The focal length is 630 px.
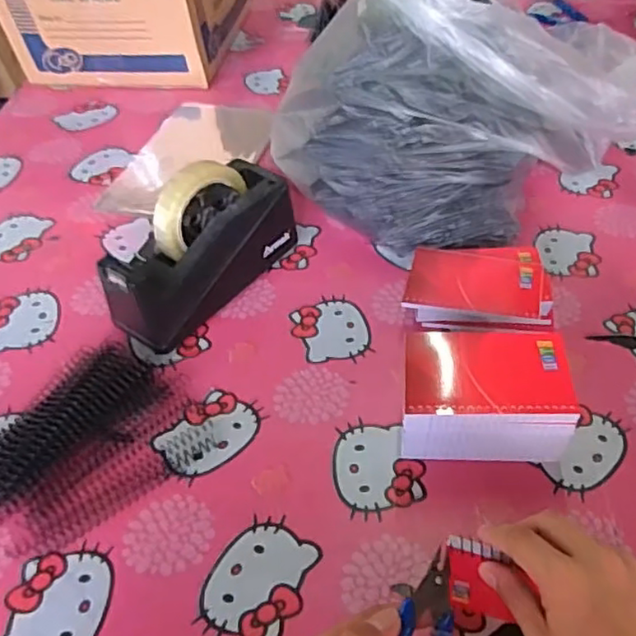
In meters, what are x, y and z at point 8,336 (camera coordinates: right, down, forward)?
(-0.307, 0.018, 0.683)

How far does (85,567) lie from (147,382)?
0.528 ft

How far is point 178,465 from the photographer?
1.824 feet

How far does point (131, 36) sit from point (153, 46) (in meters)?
0.034

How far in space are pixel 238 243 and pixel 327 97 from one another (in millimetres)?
176

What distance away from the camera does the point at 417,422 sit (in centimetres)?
47.4

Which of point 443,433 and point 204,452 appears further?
point 204,452

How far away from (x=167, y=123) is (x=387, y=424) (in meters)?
0.619

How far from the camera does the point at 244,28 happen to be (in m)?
1.145

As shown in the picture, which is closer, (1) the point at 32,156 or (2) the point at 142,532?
(2) the point at 142,532

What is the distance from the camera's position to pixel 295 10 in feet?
3.827

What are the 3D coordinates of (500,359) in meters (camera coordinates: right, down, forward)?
(0.149, 0.034, 0.492)

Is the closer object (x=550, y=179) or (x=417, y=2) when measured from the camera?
(x=417, y=2)

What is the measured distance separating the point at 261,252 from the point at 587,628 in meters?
0.481

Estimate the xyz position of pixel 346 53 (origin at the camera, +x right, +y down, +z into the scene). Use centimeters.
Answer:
(3.1, -27.3, 63.7)

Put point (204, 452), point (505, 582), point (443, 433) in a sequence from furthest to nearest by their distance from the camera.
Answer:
point (204, 452), point (443, 433), point (505, 582)

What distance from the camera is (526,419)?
46.0 centimetres

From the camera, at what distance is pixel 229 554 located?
19.61 inches

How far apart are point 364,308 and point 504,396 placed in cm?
21.8

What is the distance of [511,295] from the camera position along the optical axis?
0.588 m

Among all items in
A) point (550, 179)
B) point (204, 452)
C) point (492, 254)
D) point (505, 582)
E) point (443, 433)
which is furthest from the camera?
point (550, 179)

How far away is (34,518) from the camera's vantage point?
539 mm

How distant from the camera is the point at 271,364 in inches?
24.26
